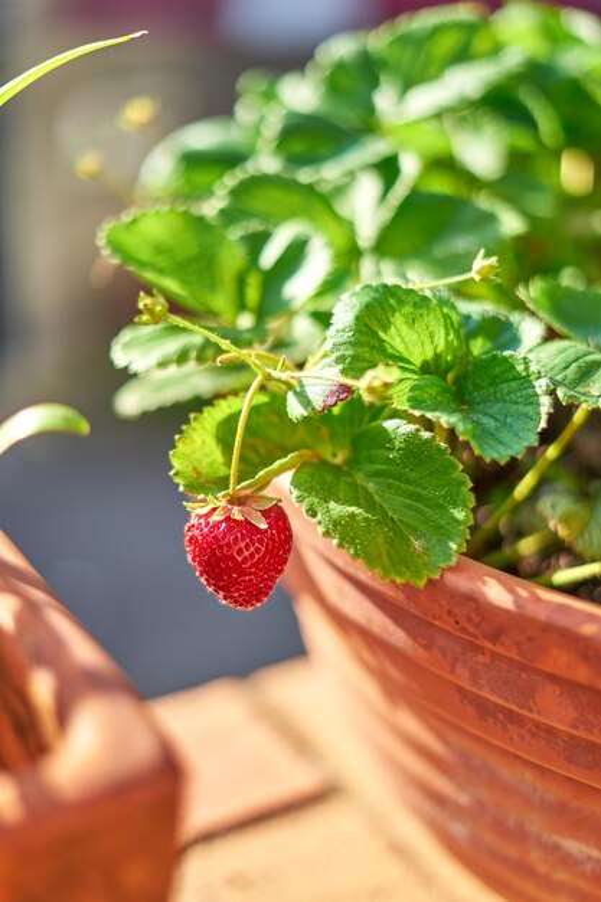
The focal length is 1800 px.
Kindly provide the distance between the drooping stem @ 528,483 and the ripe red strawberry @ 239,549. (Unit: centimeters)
9.5
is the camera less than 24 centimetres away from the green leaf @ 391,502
Nope.
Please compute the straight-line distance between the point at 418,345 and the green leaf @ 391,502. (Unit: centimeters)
4.2
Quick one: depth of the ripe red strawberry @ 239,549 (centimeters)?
45.5
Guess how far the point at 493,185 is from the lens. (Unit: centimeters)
67.2
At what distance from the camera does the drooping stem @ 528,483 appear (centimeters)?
50.5
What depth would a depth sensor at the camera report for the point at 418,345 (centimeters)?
47.2
